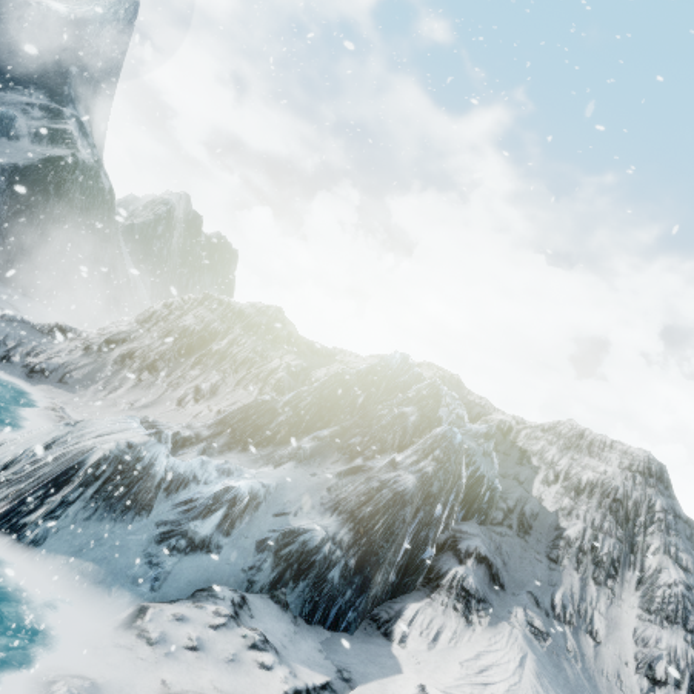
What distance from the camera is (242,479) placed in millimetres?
9214

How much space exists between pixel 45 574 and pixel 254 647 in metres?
2.52

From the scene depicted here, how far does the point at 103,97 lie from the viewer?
55023mm

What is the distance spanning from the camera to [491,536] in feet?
34.8

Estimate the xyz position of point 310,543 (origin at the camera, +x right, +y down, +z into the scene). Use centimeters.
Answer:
(-58, 321, 845)

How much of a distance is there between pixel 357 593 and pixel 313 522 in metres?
1.36

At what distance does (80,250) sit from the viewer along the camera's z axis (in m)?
34.8

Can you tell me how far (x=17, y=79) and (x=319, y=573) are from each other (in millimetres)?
52867

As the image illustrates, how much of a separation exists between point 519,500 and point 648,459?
142 inches

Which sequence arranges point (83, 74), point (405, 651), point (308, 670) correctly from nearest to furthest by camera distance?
point (308, 670)
point (405, 651)
point (83, 74)

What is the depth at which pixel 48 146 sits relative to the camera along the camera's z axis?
125 feet

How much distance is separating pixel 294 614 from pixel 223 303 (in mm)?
12027

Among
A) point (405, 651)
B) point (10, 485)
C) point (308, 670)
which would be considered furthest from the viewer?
point (405, 651)

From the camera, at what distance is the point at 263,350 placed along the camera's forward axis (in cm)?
1673

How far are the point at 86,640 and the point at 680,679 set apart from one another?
30.5 ft

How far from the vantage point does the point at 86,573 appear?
6189 millimetres

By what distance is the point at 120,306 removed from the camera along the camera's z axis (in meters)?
38.2

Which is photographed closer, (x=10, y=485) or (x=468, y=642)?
(x=10, y=485)

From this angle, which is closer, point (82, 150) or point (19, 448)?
point (19, 448)

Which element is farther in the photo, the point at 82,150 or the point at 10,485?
the point at 82,150

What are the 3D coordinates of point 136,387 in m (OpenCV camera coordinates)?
(-6.07, 1.11, 14.78)

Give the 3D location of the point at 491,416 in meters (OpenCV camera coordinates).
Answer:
(4.53, 2.11, 15.29)

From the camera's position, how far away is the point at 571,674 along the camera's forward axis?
8.32 m
